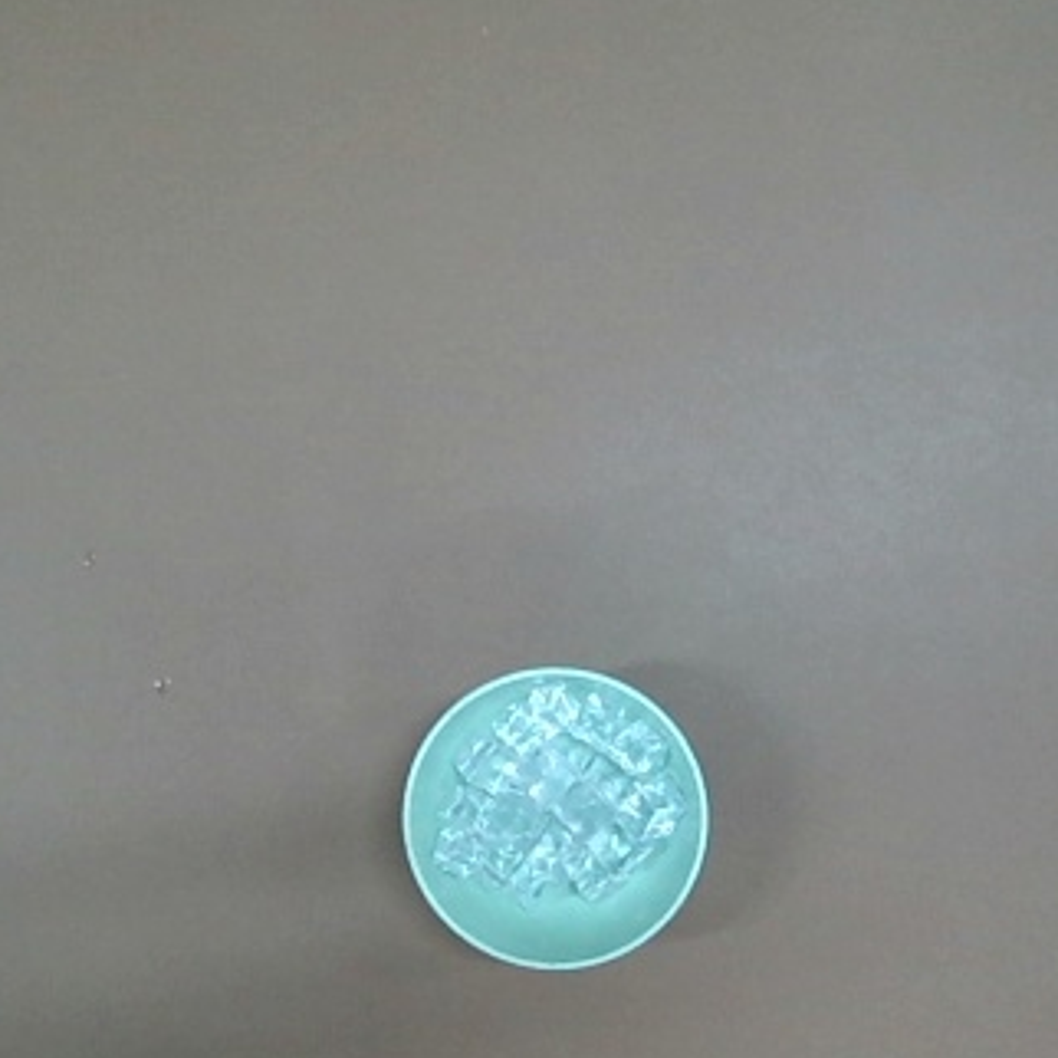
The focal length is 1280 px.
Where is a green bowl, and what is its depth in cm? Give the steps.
Pixel: (560, 931)
Endpoints: (488, 684), (623, 955)
Apparent span = √((623 - 488)² + (955 - 684)²) = 303 px
True span ≈ 13.5 cm
Depth = focal length × true span / apparent span = 1280 × 13.5 / 303 = 57.0 cm
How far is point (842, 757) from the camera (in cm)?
61.1
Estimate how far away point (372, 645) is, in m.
0.605
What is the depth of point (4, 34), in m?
0.581
